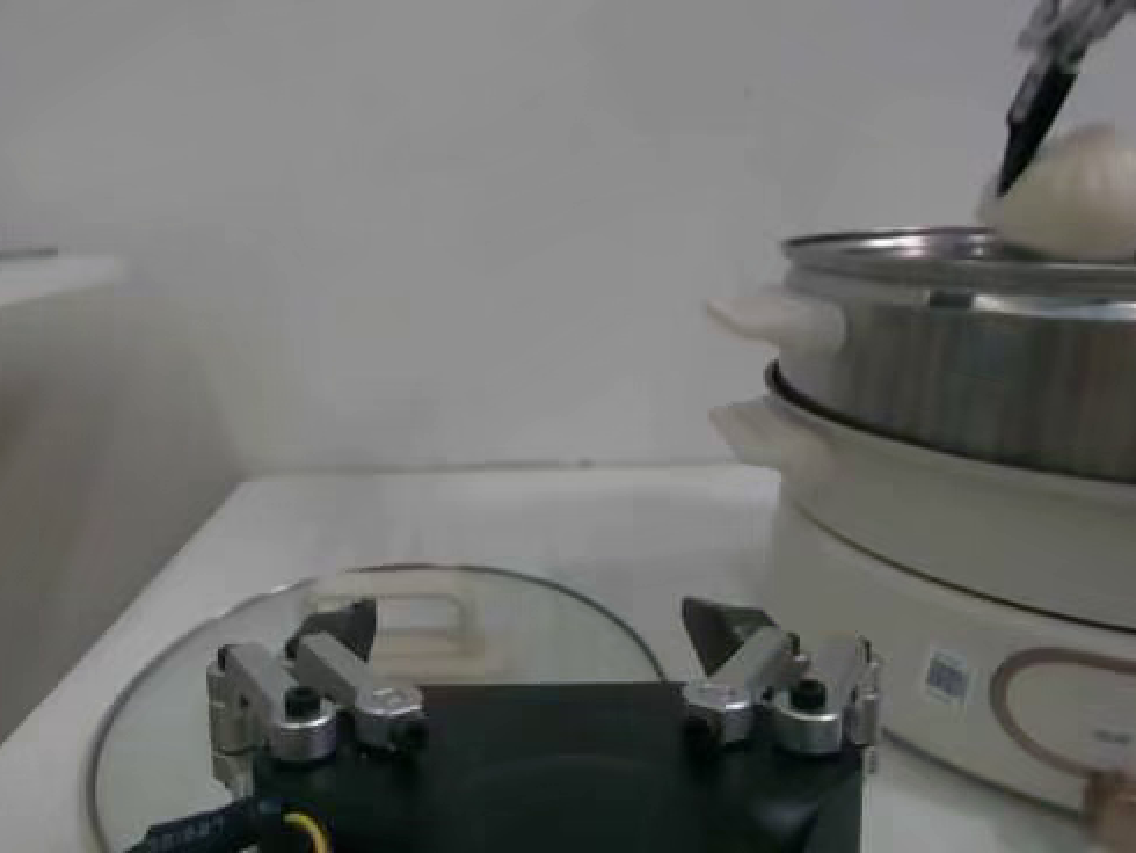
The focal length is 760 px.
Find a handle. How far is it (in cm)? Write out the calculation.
Location: (770, 316)
Endpoints: (727, 301), (845, 338)
Size in pixels = √((845 - 727)² + (338 - 301)²) = 124 px
Physical size ≈ 5.8 cm
Depth = focal length · physical size / size in pixels = 760 · 5.8 / 124 = 35.5 cm
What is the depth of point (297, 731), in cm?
14.8
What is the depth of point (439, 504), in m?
0.646
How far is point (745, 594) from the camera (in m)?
0.485
